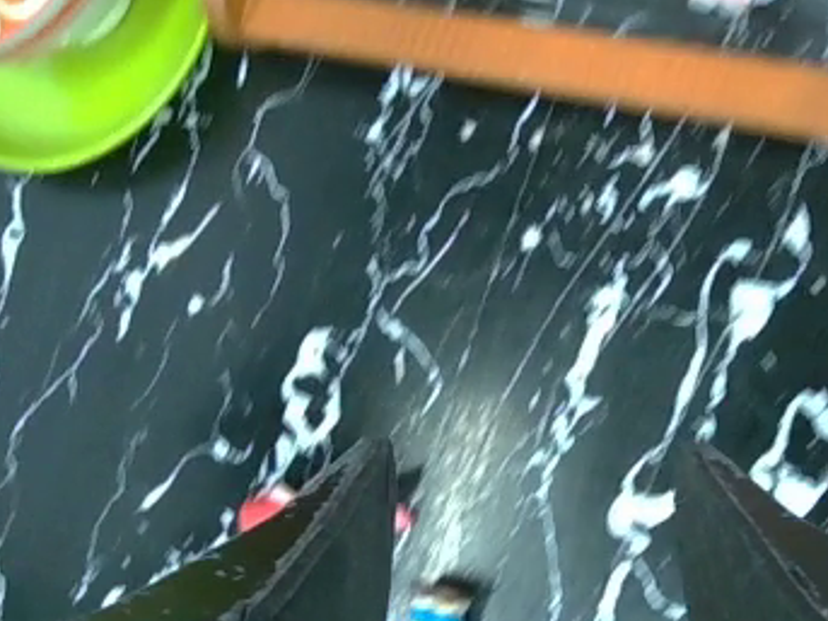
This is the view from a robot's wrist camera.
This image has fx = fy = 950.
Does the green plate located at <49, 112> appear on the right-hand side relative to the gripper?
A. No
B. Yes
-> A
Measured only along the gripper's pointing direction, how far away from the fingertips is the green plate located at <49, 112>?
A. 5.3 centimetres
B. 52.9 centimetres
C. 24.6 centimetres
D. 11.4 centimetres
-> C
